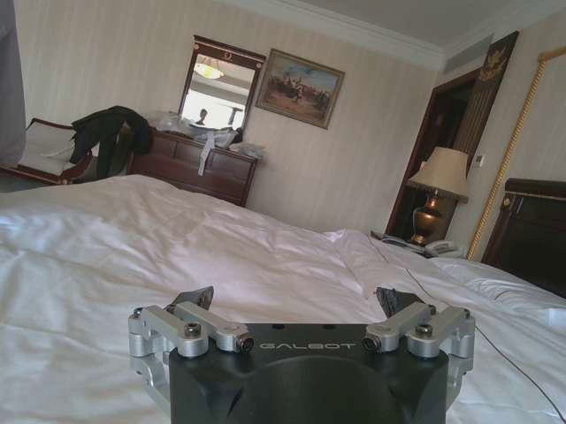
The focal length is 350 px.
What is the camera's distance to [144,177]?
1791 millimetres

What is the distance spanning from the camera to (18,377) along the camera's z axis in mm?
358

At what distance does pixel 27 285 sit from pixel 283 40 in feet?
11.881

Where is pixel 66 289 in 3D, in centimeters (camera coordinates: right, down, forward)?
(-33.5, 11.9, 54.1)

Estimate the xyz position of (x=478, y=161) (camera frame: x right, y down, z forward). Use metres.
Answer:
(1.453, -0.387, 2.499)

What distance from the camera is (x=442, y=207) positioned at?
2571 mm

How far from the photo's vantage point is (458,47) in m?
3.314

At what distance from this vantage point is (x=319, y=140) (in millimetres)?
3734

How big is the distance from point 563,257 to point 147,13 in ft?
13.033

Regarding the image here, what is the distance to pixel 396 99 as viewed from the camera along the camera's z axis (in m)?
3.679

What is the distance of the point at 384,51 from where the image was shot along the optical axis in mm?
3602

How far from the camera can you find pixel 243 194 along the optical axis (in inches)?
130.59

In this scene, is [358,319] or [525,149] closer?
[358,319]

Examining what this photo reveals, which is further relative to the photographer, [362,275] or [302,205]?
[302,205]

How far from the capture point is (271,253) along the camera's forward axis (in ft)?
3.709

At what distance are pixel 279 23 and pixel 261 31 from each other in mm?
207

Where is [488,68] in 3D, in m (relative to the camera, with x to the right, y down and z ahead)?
(1.630, -1.138, 2.665)

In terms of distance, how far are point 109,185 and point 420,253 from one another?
1.813m

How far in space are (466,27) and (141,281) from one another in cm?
359.6

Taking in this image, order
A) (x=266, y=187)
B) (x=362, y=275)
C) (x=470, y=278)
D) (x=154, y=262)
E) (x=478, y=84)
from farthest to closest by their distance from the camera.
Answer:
(x=266, y=187) > (x=478, y=84) > (x=470, y=278) > (x=362, y=275) > (x=154, y=262)

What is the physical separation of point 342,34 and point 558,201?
270.7cm

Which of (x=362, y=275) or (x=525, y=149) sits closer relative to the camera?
(x=362, y=275)

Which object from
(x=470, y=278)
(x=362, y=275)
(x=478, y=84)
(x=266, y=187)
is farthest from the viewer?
(x=266, y=187)
